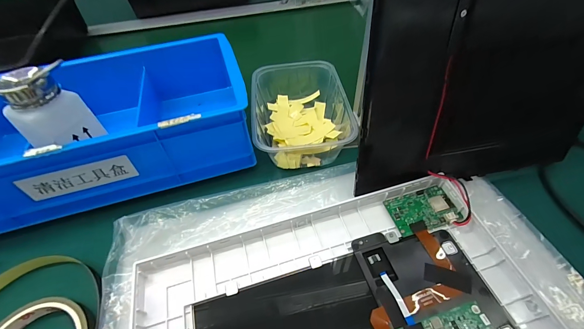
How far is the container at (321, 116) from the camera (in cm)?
36.5
